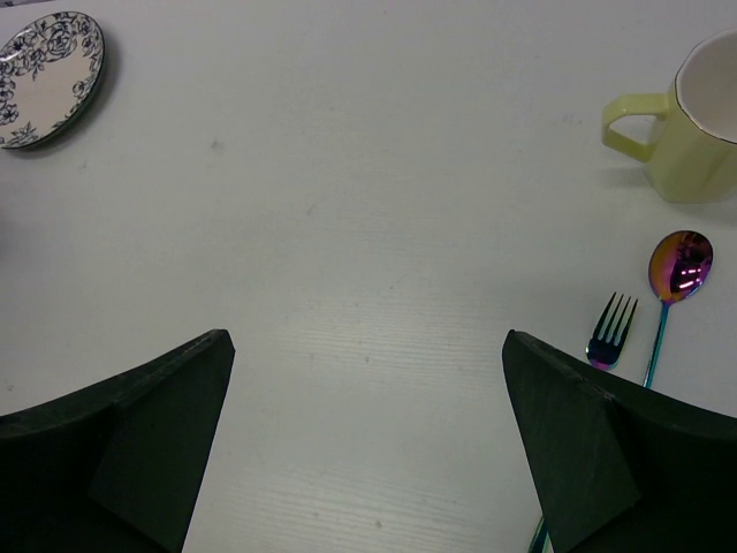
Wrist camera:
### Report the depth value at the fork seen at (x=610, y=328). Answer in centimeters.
34.8

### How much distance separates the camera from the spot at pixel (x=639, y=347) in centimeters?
34.0

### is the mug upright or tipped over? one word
Upright

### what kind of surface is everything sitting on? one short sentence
The items are on a plain whitish surface with a few small marks.

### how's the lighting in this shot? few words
Dim, with darker edges

